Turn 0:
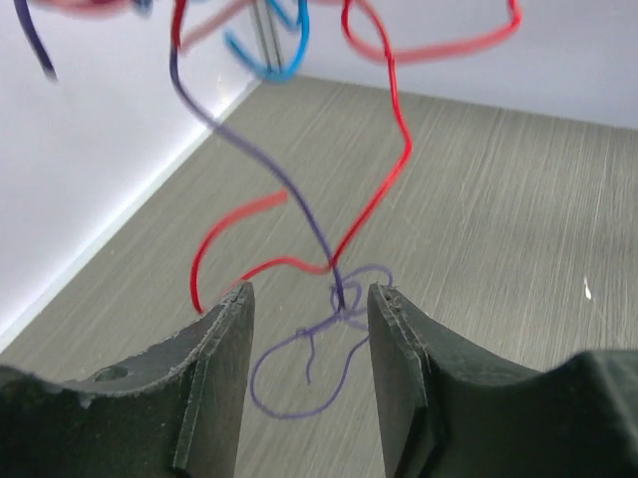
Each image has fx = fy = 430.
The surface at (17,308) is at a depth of 51.3 centimeters.
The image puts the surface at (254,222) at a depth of 55.3 centimeters.
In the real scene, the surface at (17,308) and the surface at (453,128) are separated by 61.2 centimeters, point to point.
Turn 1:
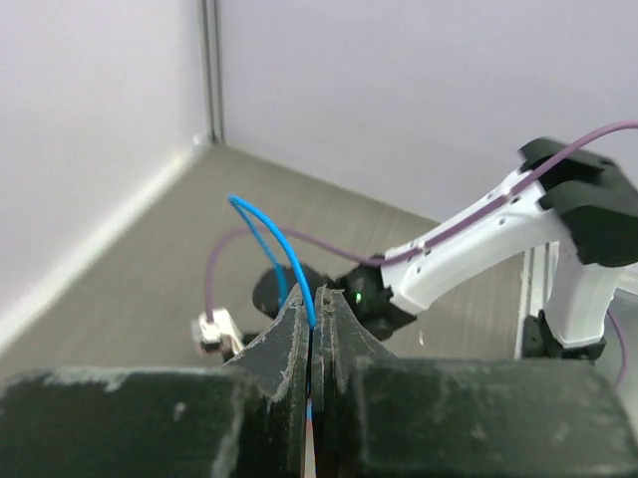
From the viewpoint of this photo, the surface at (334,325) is 10.3 centimeters away.
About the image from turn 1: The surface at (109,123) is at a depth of 70.2 centimeters.
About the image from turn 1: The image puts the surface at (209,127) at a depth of 99.8 centimeters.
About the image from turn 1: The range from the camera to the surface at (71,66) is 59.8 centimeters.
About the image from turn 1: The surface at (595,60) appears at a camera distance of 64.1 centimeters.
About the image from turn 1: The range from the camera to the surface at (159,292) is 70.6 centimeters.
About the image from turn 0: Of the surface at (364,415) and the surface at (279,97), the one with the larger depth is the surface at (279,97).
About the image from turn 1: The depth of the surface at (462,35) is 68.9 centimeters.
